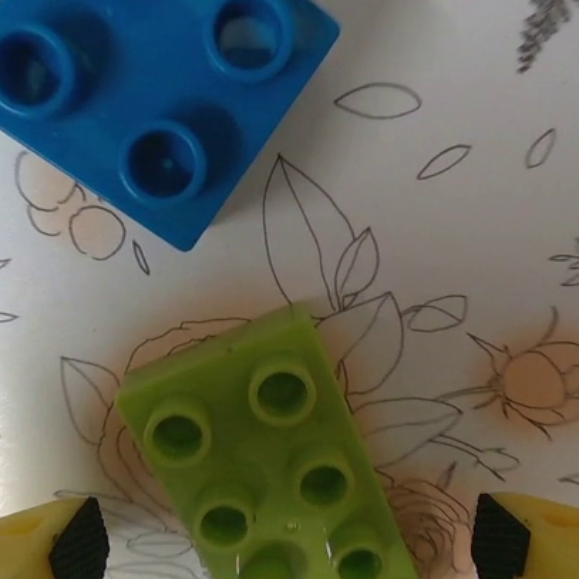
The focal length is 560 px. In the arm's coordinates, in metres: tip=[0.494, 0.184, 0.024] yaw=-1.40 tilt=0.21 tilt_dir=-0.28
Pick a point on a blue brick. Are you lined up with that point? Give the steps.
Blue brick: pixel (148, 80)
Going straight down, the gripper lands at: (291, 522)
Gap right in the picture ≈ -0.016 m
Gap up in the picture ≈ 0.067 m
Picture right, in the arm's axes = (cos(yaw), sin(yaw)) = (cos(-1.40), sin(-1.40)) = (0.170, -0.985)
Picture up, in the arm's axes = (-sin(yaw), cos(yaw)) = (0.985, 0.170)
Move = gap right × picture right + gap up × picture up = -0.016 × (0.170, -0.985) + 0.067 × (0.985, 0.170) = (0.063, 0.027) m
Target = tip + move = (0.494, 0.184) + (0.063, 0.027) = (0.557, 0.211) m
Length of the move = √(0.063² + 0.027²) = 0.069 m
Lined up (within 0.02 m)? 0.069 ≥ 0.02, so no
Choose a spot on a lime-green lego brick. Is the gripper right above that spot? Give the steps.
Lime-green lego brick: pixel (241, 421)
Going straight down, the gripper lands at: (291, 522)
Gap right in the picture ≈ -0.007 m
Gap up in the picture ≈ 0.022 m
Picture right, in the arm's axes = (cos(yaw), sin(yaw)) = (cos(-1.40), sin(-1.40)) = (0.170, -0.985)
Picture up, in the arm's axes = (-sin(yaw), cos(yaw)) = (0.985, 0.170)
Move = gap right × picture right + gap up × picture up = -0.007 × (0.170, -0.985) + 0.022 × (0.985, 0.170) = (0.020, 0.011) m
Target = tip + move = (0.494, 0.184) + (0.020, 0.011) = (0.514, 0.195) m
Length of the move = √(0.020² + 0.011²) = 0.023 m
Lined up (within 0.02 m)? 0.023 ≥ 0.02, so no
